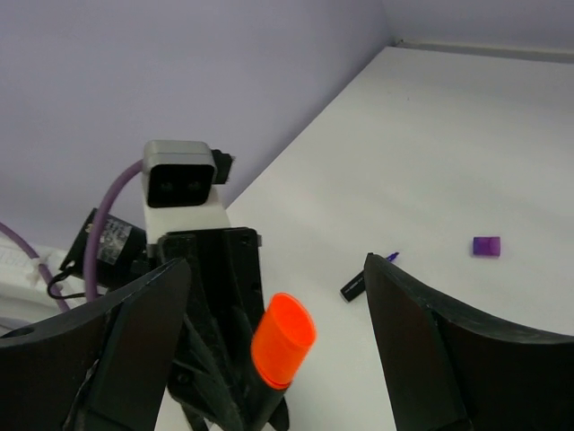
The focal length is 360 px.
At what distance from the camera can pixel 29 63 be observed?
20.28 inches

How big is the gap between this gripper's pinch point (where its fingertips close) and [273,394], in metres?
0.062

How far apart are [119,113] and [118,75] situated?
0.205 feet

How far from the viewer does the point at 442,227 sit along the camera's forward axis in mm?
499

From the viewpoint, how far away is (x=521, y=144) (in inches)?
20.06

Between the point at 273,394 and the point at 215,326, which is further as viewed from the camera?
the point at 215,326

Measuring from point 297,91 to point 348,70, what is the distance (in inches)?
5.80

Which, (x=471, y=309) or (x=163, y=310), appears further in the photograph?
(x=163, y=310)

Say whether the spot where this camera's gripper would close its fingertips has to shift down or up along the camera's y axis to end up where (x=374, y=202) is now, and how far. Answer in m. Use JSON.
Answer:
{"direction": "up", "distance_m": 0.045}

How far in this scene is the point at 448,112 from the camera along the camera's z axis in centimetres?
61.4

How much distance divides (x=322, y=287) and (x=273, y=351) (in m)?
0.405

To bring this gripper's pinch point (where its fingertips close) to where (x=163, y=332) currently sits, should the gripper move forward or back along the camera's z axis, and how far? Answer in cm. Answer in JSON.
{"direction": "back", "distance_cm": 3.3}

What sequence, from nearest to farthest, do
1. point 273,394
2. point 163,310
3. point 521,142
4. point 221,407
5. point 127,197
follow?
point 163,310, point 273,394, point 221,407, point 521,142, point 127,197

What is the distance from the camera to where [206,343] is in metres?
0.191

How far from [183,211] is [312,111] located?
647mm

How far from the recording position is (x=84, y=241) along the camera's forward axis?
262 mm

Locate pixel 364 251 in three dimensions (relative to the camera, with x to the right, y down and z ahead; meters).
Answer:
(0.116, 0.051, 0.541)

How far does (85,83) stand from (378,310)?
0.624 meters

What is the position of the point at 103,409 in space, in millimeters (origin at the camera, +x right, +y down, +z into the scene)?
(-42, 44, 80)

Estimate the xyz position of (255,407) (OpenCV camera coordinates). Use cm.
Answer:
(-1.6, 9.0, 16.9)

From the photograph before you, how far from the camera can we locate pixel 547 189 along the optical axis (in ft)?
1.490

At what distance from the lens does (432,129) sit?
2.005 ft

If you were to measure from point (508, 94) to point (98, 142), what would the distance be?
698 mm

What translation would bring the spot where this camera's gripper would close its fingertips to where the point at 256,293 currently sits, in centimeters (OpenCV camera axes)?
(-1.5, 2.8, 7.5)

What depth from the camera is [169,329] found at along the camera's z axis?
122 mm

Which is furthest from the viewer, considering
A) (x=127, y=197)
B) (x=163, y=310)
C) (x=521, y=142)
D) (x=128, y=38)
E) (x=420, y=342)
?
(x=127, y=197)

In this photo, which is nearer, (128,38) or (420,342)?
(420,342)
